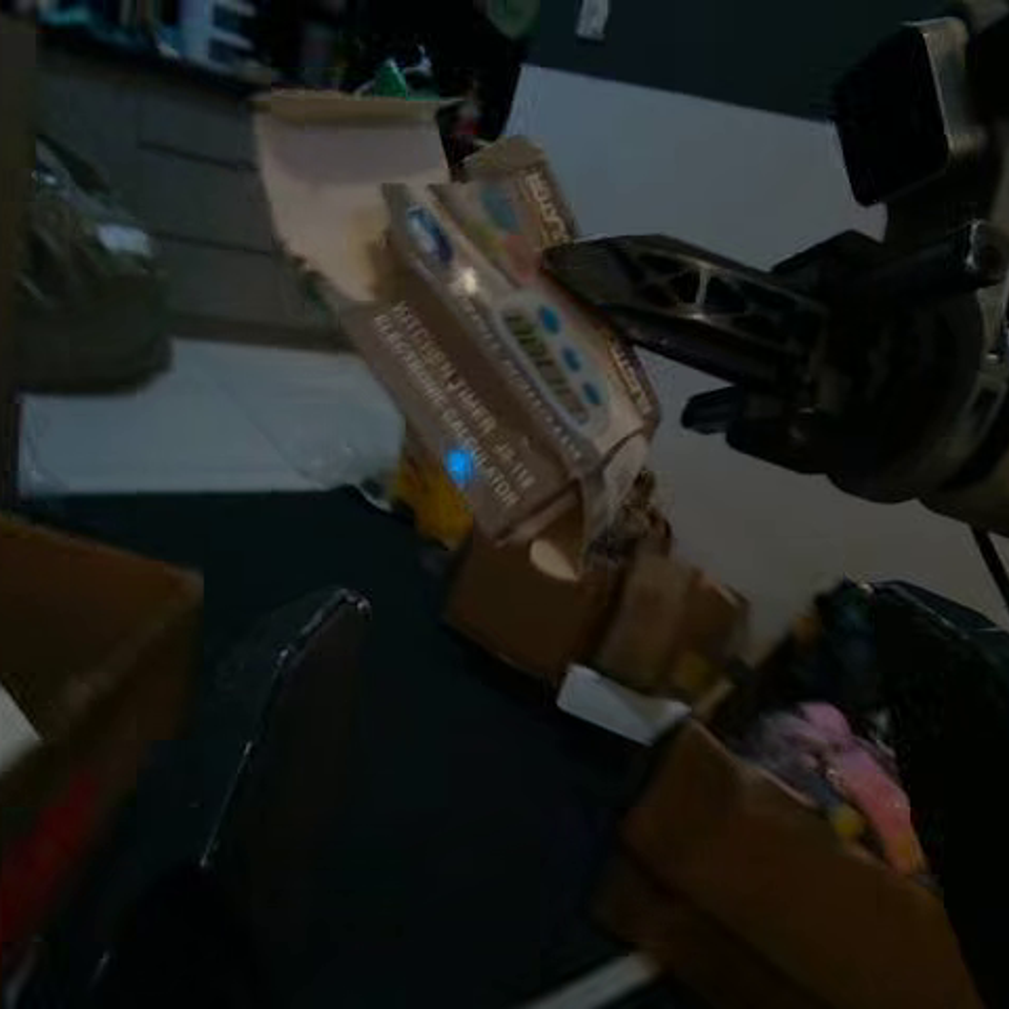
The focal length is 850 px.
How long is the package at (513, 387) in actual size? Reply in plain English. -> At full length, the package at (513, 387) measures close to 114 mm.
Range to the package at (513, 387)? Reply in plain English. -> The range from the camera to the package at (513, 387) is 192 mm.
